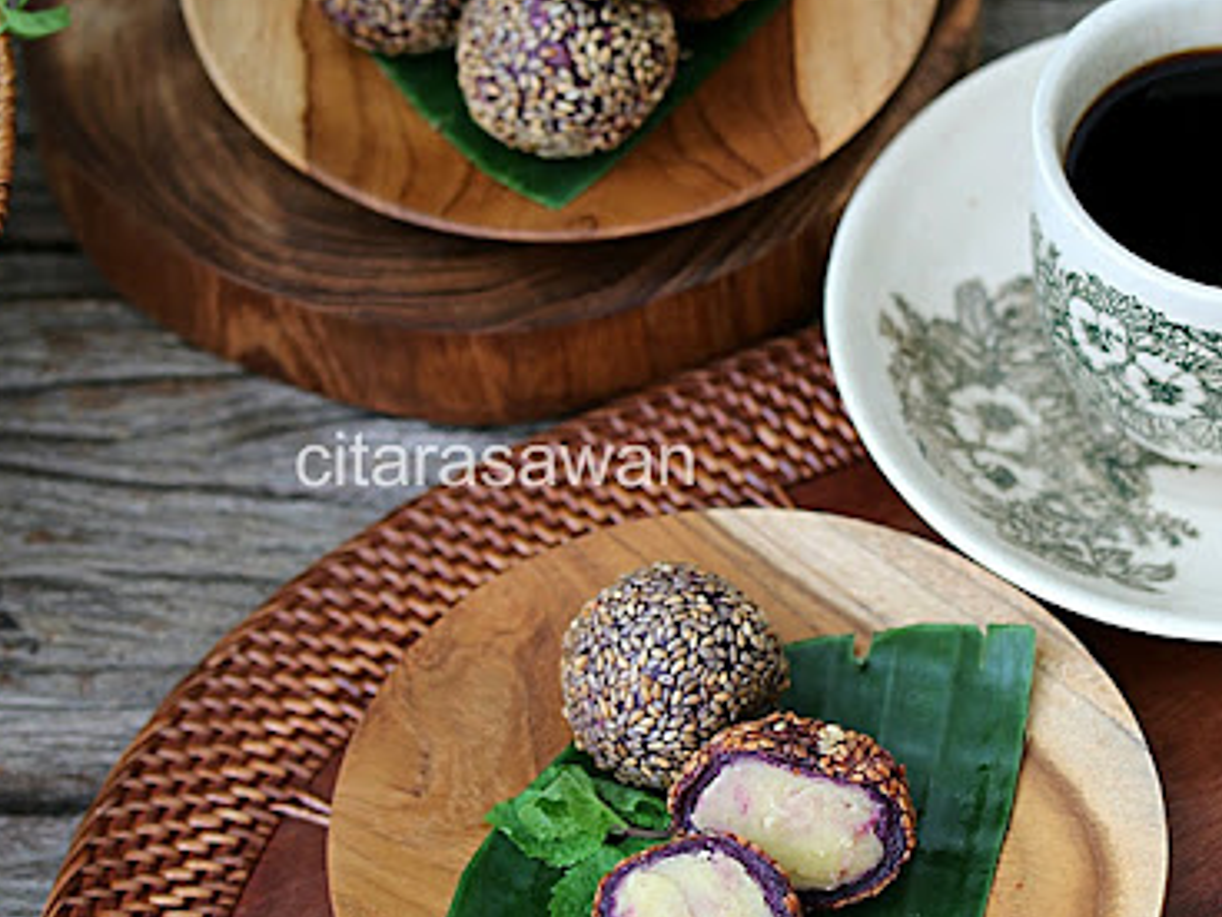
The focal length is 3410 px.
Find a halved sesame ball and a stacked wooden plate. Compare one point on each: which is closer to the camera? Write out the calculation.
Halved sesame ball: at (805, 802), depth ≈ 66.1 cm
Stacked wooden plate: at (340, 151), depth ≈ 78.7 cm
Compare the depths: 66.1 < 78.7
Answer: halved sesame ball
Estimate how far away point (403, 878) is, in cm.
67.2
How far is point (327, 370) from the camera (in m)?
0.798
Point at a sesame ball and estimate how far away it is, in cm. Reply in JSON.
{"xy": [665, 669], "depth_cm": 67.1}
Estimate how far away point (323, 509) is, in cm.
80.2
